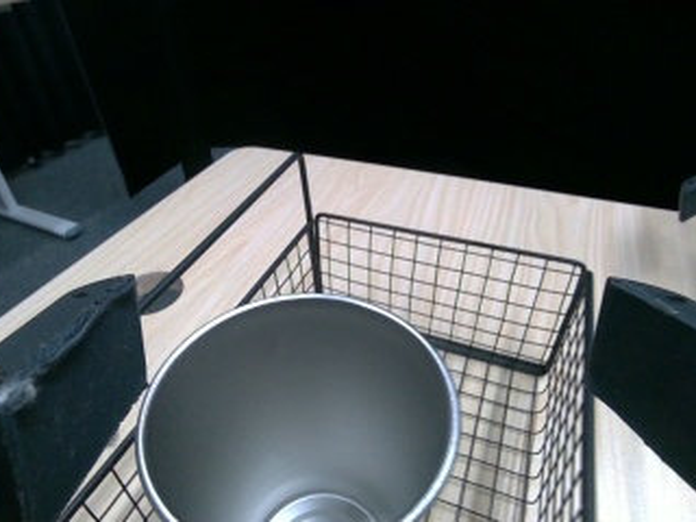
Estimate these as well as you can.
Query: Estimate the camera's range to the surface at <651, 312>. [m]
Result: 0.08 m
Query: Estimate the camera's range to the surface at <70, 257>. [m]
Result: 1.48 m
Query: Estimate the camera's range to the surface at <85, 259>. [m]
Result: 0.38 m
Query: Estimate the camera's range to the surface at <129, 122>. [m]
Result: 1.31 m
